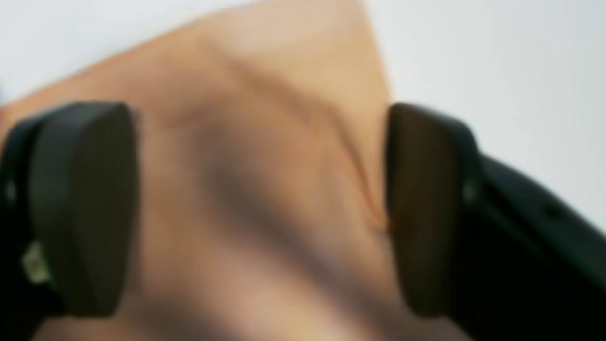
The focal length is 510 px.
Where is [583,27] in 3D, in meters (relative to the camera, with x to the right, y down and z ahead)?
(0.059, -0.031, 0.114)

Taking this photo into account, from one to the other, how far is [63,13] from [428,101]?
0.303ft

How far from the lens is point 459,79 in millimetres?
115

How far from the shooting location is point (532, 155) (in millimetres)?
113

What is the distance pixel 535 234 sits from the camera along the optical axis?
72mm

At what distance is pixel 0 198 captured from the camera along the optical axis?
73 millimetres

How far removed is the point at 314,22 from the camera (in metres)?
0.12

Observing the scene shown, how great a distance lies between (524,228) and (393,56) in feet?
0.18

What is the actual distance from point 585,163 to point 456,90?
0.099ft

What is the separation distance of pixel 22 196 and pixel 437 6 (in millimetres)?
93

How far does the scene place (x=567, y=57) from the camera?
11.4 centimetres

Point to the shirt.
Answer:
[263, 110]

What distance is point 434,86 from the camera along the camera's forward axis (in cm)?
11.6

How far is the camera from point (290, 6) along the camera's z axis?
0.393 ft

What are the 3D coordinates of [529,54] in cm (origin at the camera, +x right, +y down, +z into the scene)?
(4.8, -2.5, 11.4)
